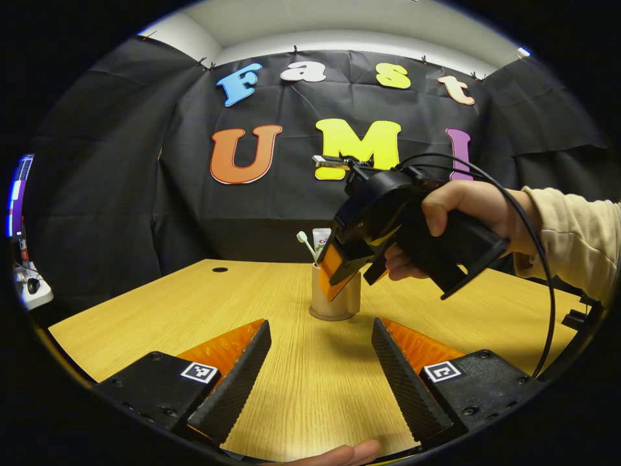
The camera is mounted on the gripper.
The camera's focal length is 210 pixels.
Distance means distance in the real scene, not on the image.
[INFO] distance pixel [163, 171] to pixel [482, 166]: 1.354 meters
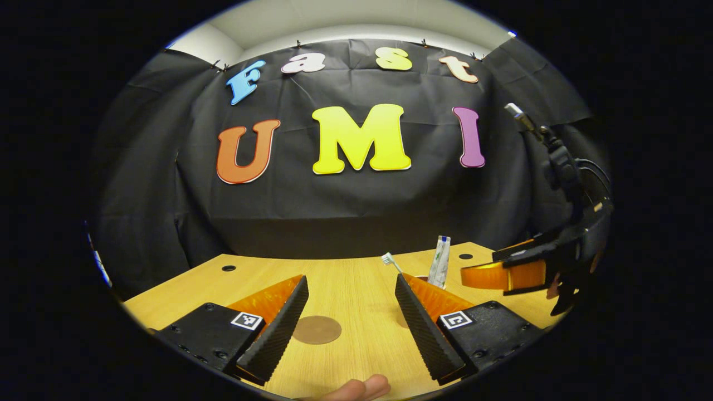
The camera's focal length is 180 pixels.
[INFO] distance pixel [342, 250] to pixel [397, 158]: 0.411 meters
